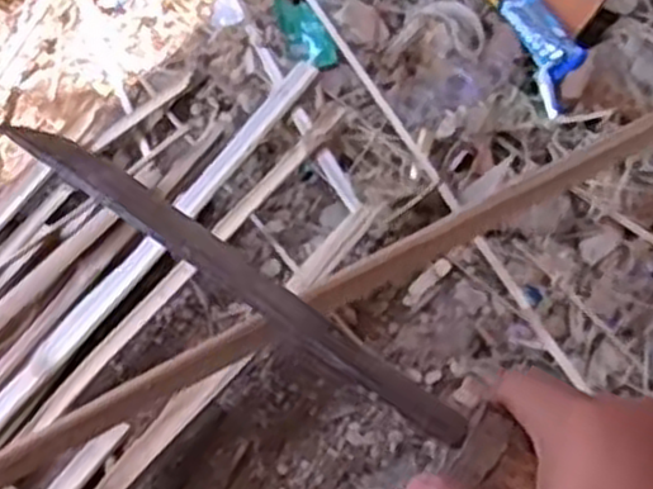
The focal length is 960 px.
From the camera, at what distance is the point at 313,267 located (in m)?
0.93

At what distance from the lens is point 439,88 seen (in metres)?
1.08

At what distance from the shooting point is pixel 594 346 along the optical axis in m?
0.95

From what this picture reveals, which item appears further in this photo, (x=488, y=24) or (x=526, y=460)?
(x=488, y=24)

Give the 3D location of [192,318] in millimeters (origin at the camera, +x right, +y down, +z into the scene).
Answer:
(-132, 73, 940)

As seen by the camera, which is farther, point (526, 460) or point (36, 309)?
point (36, 309)

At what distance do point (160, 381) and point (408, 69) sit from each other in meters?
0.78

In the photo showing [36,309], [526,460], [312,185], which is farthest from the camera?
[312,185]

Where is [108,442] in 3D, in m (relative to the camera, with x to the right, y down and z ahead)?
(-0.194, 0.176, 0.851)

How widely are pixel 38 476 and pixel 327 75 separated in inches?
21.17

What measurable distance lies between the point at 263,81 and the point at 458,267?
321 millimetres

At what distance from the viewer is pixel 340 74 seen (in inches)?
43.34

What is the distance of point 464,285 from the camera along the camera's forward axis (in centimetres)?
98.4

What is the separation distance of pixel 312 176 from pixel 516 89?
250 millimetres

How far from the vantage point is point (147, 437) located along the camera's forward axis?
0.84 metres

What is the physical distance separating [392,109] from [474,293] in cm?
22.9

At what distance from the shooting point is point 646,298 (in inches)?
38.43

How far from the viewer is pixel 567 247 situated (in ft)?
3.28

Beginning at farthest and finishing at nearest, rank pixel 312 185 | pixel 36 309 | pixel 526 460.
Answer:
1. pixel 312 185
2. pixel 36 309
3. pixel 526 460

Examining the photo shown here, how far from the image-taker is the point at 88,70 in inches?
45.63

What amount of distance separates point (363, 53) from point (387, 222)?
0.745ft

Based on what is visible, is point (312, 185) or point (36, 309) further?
point (312, 185)

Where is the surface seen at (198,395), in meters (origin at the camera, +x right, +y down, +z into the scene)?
(-0.113, 0.133, 0.845)
